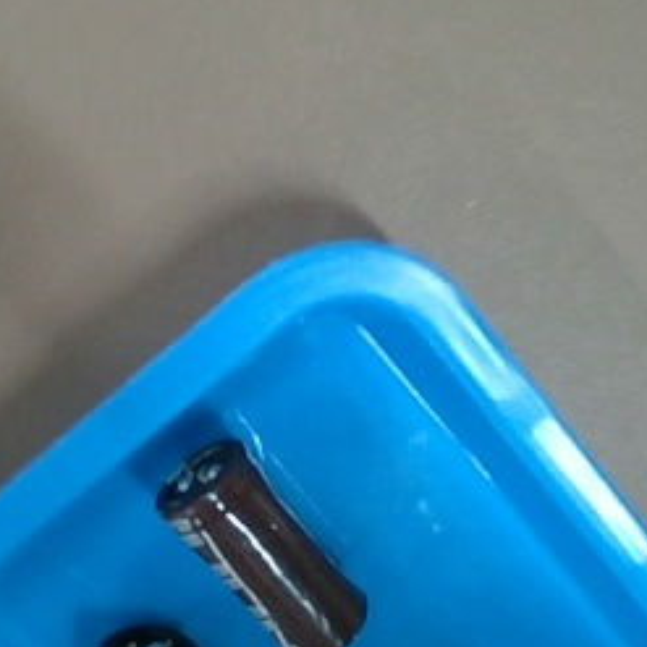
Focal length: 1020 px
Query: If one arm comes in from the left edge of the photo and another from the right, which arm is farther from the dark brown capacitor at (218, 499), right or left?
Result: right
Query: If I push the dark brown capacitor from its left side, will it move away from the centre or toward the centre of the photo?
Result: toward the centre
